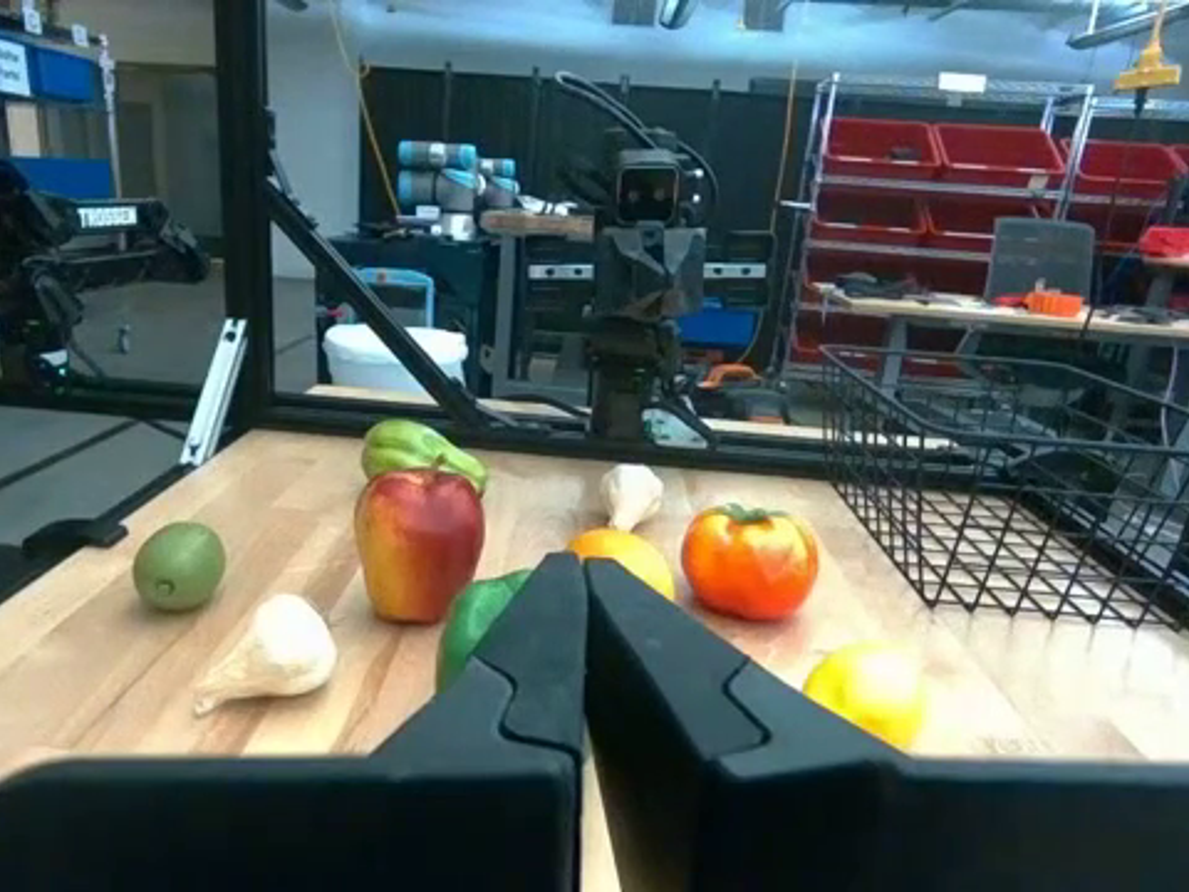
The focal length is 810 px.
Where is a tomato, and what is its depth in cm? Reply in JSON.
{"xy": [749, 548], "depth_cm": 47.2}
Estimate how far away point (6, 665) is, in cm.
39.9
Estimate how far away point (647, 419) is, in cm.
80.3
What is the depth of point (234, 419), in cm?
77.9
